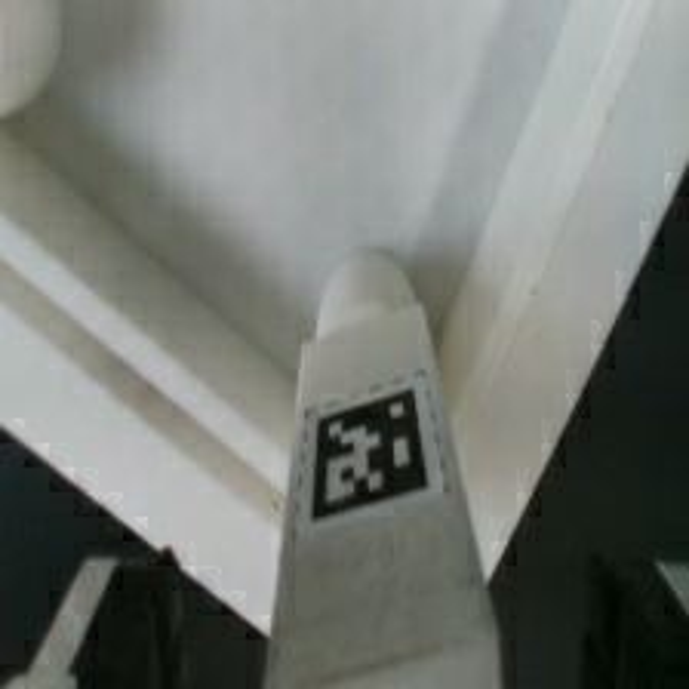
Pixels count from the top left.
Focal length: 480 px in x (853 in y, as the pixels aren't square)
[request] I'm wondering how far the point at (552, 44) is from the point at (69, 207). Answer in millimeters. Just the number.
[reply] 139
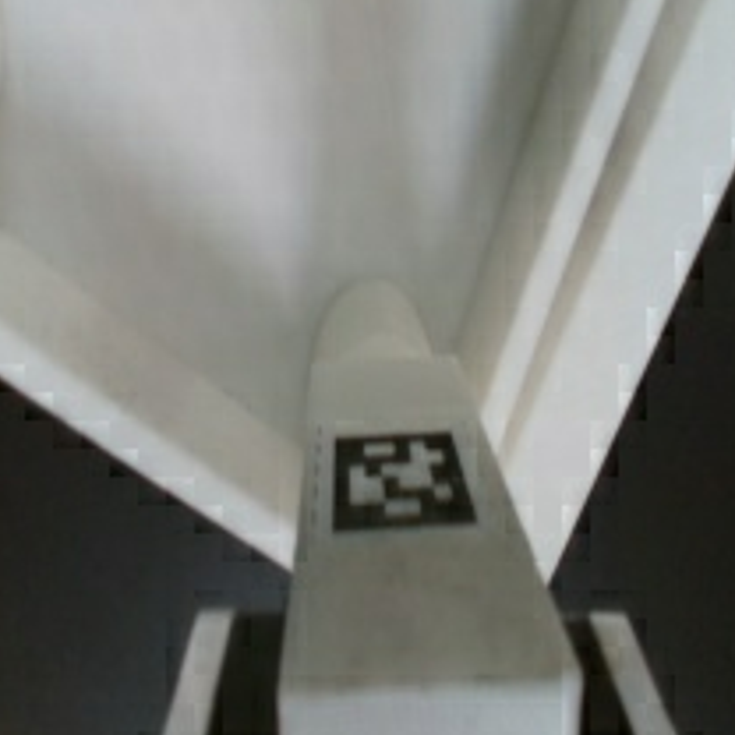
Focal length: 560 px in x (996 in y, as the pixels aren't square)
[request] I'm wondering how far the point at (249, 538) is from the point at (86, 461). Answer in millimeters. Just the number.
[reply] 55
